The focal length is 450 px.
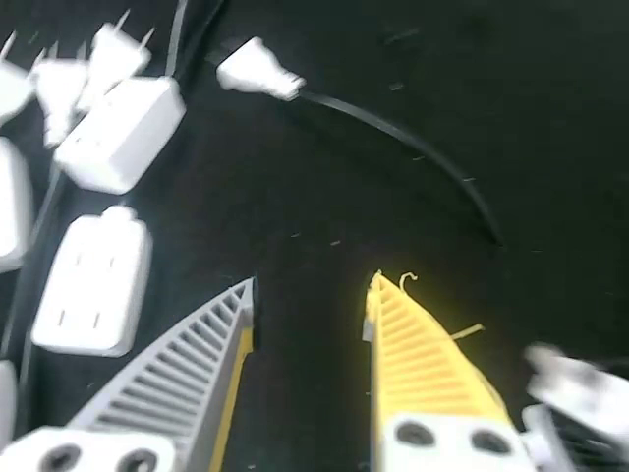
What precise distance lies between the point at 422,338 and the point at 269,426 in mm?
96

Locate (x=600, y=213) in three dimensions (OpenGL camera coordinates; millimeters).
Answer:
(150, 8, -227)

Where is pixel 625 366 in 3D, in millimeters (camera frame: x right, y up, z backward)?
(140, -59, -194)

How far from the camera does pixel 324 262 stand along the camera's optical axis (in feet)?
0.660

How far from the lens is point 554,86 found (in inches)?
10.28

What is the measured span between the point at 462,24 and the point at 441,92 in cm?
5.9

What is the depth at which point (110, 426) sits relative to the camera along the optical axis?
0.250 ft

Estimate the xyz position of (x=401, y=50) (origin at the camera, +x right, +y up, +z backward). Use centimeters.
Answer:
(5.7, 10.4, -26.1)

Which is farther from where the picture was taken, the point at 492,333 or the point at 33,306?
the point at 492,333

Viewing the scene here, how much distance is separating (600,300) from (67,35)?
0.981 ft

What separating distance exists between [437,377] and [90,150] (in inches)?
5.89

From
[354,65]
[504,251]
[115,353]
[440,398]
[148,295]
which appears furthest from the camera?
[354,65]

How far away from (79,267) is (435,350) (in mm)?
131

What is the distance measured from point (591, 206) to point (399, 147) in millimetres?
102

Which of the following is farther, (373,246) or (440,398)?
(373,246)

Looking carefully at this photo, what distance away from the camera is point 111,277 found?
0.165 m

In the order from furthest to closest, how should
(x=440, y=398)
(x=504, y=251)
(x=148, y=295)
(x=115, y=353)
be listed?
(x=504, y=251)
(x=148, y=295)
(x=115, y=353)
(x=440, y=398)

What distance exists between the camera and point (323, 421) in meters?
0.175

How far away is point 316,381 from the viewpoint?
0.591 ft

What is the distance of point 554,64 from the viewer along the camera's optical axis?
0.269 metres

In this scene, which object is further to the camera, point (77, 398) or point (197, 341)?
point (77, 398)

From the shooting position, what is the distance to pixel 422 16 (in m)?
0.274

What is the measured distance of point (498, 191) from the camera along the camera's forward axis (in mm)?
227
